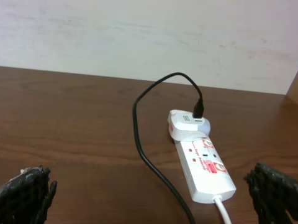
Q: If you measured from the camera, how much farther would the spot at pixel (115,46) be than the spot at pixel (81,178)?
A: About 28.1 cm.
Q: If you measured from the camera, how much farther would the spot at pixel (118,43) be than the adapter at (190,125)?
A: About 22.0 cm.
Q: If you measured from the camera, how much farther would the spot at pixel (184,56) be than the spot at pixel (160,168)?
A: About 27.6 cm.
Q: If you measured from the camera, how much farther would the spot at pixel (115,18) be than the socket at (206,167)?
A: About 22.5 cm.
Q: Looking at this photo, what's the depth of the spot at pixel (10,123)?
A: About 35.7 cm.
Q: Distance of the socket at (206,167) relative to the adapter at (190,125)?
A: About 7.3 cm.
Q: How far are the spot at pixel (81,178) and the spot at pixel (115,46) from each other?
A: About 39.5 cm.
